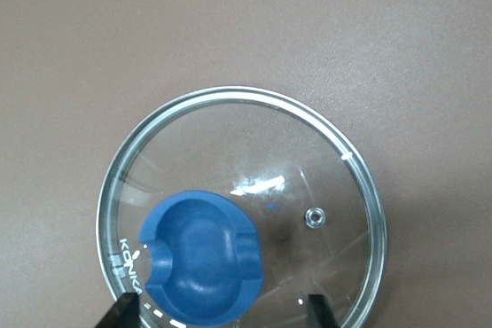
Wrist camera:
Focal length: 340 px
Tell me the sideways distance I'd have to cover to line up with the lid at (208, 262). left: 0.6 cm
How far does the lid at (208, 262) lie from the point of view of this shot? 15.3 cm
To center the gripper's aim on the lid at (208, 262), which vertical direction in the camera picture? up
